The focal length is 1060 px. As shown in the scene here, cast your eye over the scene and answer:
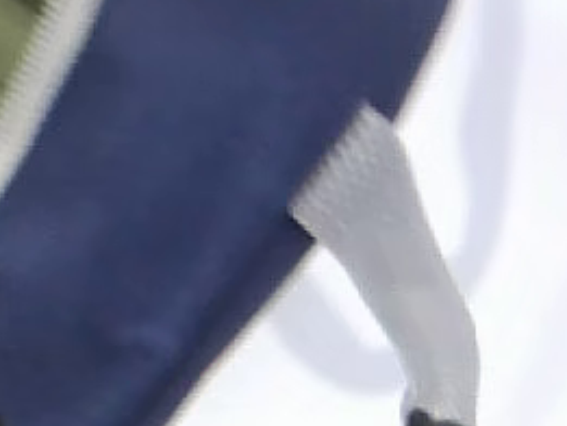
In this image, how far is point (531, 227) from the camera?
1.232ft

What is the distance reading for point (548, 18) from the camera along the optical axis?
0.403 meters

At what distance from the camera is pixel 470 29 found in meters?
0.404

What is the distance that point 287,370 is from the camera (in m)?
0.365
